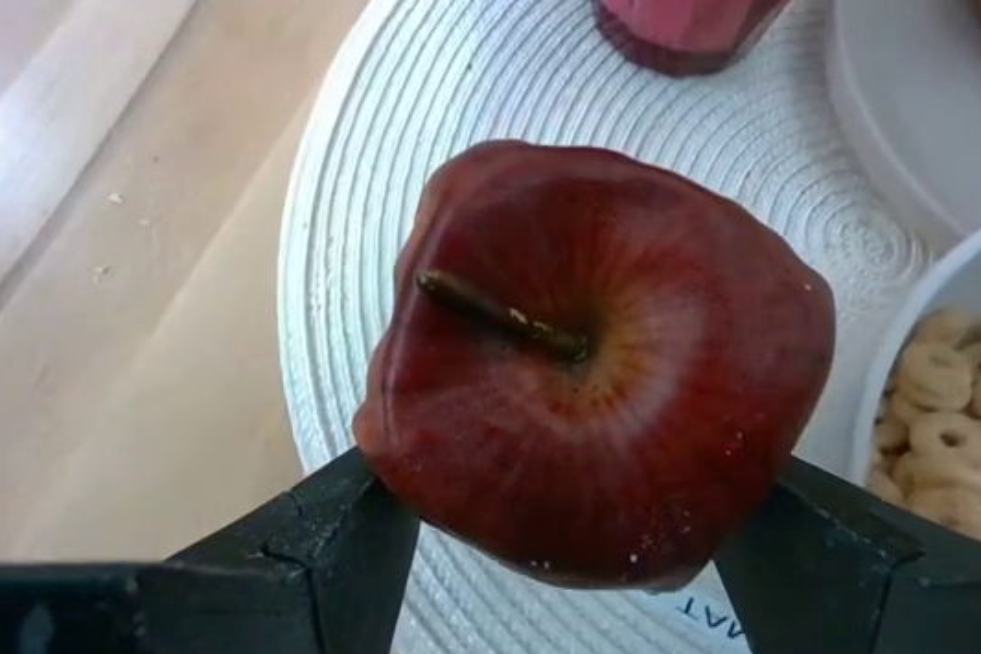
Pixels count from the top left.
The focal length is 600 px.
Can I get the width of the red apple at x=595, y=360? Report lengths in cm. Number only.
5.0

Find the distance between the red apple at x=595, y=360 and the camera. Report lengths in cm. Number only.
6.9

